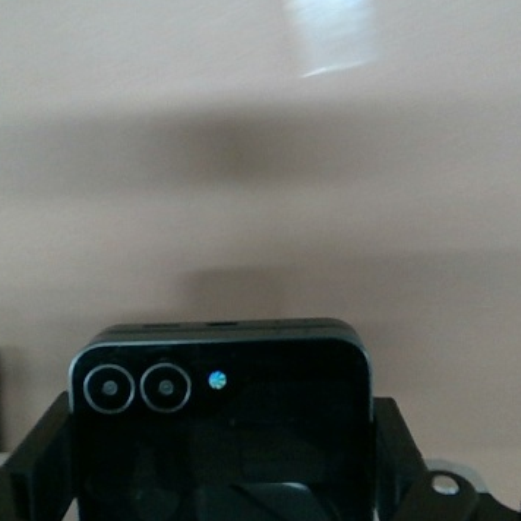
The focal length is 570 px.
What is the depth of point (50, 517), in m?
0.128
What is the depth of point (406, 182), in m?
0.208
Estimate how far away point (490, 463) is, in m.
0.236
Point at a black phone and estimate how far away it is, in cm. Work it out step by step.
Position in the image: (221, 432)
Edges: (73, 432), (372, 432)
Span in the image = 372 - 73 = 299 px
Physical span ~ 7.0 cm
Depth = focal length * physical span / span in the image = 570 * 7.0 / 299 = 13.3 cm
